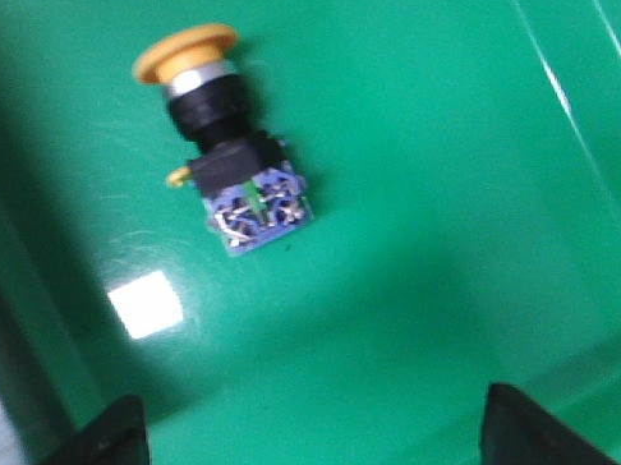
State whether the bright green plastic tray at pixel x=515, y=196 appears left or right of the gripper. Right.
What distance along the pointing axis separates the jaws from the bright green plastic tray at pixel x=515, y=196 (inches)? 6.0 in.
